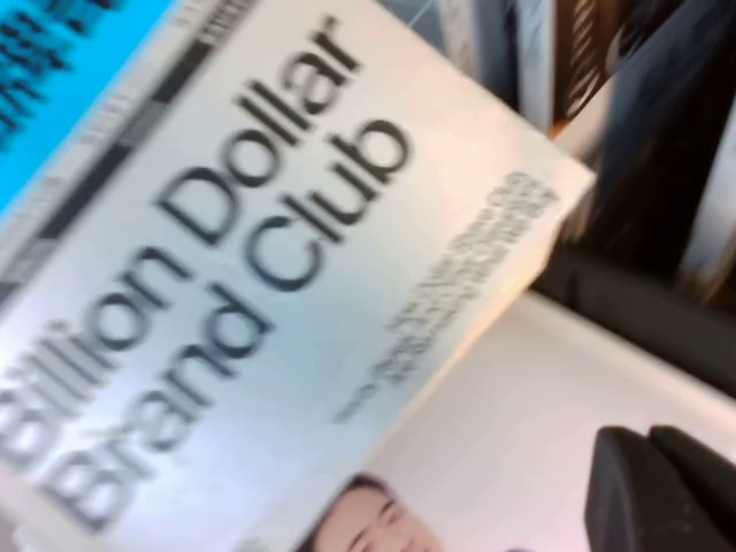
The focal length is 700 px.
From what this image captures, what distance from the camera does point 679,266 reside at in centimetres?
30.0

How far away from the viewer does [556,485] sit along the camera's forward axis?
26.7 cm

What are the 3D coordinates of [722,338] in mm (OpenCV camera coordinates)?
(123, 16, 242)

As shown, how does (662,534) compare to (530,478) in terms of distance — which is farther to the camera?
(530,478)

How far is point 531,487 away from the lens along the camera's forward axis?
0.884 feet

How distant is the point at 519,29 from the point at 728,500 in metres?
0.17

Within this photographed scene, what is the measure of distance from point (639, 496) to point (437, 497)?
19.2cm

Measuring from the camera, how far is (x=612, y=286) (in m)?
0.26

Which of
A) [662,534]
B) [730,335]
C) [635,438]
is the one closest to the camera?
[662,534]

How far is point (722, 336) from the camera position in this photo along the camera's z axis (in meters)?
0.24

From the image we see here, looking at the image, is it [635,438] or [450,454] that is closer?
[635,438]

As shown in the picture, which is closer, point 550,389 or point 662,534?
point 662,534

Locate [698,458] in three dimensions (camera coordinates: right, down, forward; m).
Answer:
(0.048, 0.024, 0.102)

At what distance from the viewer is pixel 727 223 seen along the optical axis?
0.26m

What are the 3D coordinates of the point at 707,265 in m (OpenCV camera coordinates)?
(0.139, -0.011, 0.285)

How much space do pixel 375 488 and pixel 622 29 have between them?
19.5cm

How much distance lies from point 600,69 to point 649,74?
39 mm

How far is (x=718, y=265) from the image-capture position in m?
0.28

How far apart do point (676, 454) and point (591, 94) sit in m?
0.18

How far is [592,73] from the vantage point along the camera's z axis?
0.815 feet

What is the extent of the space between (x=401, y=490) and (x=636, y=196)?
0.547 ft

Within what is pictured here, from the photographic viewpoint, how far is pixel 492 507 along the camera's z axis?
0.883 ft

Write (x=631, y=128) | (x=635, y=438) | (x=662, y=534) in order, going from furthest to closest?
(x=631, y=128), (x=635, y=438), (x=662, y=534)
